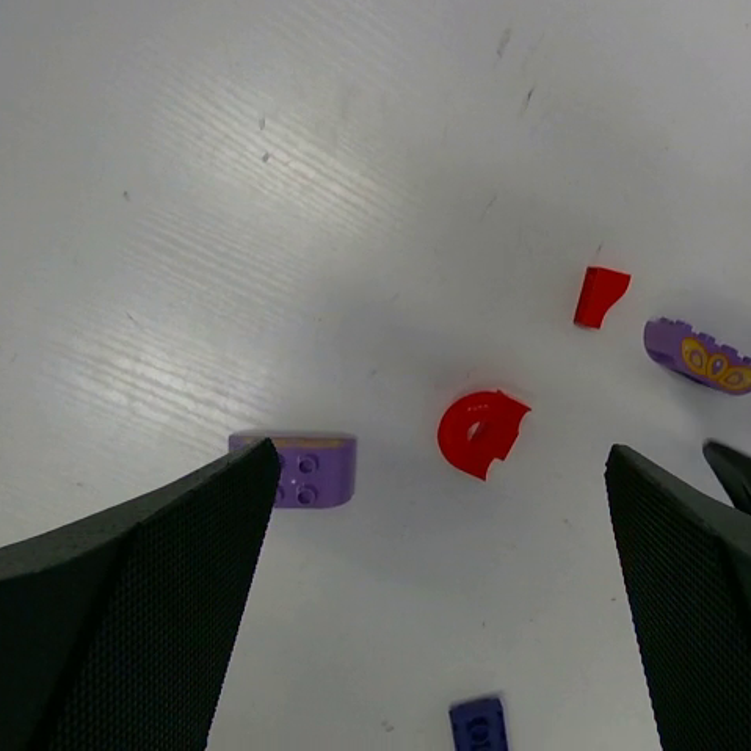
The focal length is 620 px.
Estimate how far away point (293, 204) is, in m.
0.293
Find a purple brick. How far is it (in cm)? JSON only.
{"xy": [317, 460], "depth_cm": 30.0}
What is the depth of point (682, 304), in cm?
34.3
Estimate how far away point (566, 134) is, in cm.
31.2
